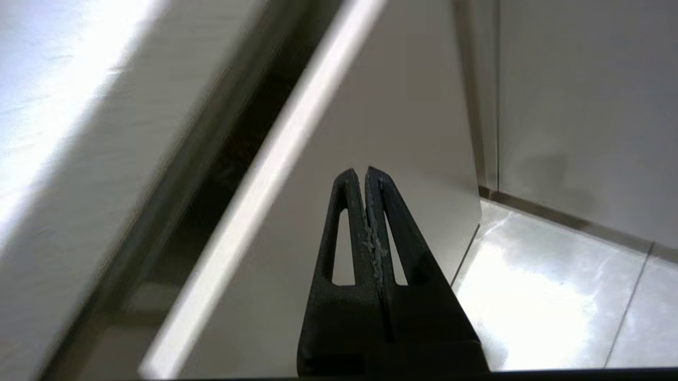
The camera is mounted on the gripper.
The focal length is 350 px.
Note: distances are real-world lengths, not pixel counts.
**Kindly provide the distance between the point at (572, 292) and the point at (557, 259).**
I'd say 7 centimetres.

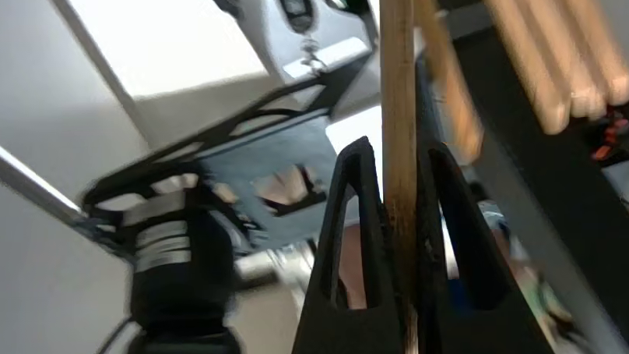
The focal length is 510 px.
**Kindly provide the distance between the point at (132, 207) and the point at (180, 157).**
I'd say 7 centimetres.

